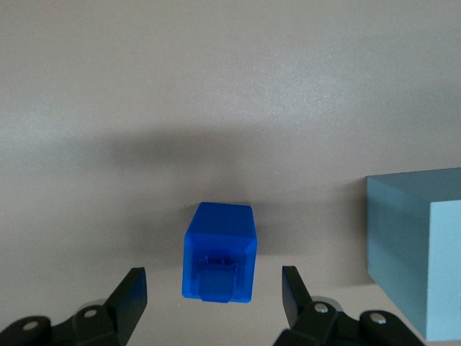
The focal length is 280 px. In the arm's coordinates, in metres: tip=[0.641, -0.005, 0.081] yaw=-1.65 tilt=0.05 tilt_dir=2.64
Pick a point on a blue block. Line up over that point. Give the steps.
Blue block: at (220, 260)
Where the gripper would land: (217, 259)
Offset right in the picture ≈ 0.001 m
Offset up in the picture ≈ -0.003 m
Picture right, in the arm's axes = (cos(yaw), sin(yaw)) = (cos(-1.65), sin(-1.65)) = (-0.079, -0.997)
Picture up, in the arm's axes = (-sin(yaw), cos(yaw)) = (0.997, -0.079)
Move = offset right × picture right + offset up × picture up = 0.001 × (-0.079, -0.997) + (-0.003) × (0.997, -0.079) = (-0.003, -0.001) m
Target = tip + move = (0.641, -0.005) + (-0.003, -0.001) = (0.638, -0.006) m
Length of the move = √((-0.003)² + (-0.001)²) = 0.003 m
Lined up before the move (within 0.02 m)? 0.003 < 0.02, so yes
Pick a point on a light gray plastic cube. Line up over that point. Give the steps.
Light gray plastic cube: at (418, 248)
Where the gripper would land: (217, 259)
Offset right in the picture ≈ 0.122 m
Offset up in the picture ≈ 0.002 m
Picture right, in the arm's axes = (cos(yaw), sin(yaw)) = (cos(-1.65), sin(-1.65)) = (-0.079, -0.997)
Picture up, in the arm's axes = (-sin(yaw), cos(yaw)) = (0.997, -0.079)
Move = offset right × picture right + offset up × picture up = 0.122 × (-0.079, -0.997) + 0.002 × (0.997, -0.079) = (-0.008, -0.122) m
Target = tip + move = (0.641, -0.005) + (-0.008, -0.122) = (0.633, -0.127) m
Length of the move = √((-0.008)² + (-0.122)²) = 0.122 m
Lined up before the move (within 0.02 m)? 0.122 ≥ 0.02, so no
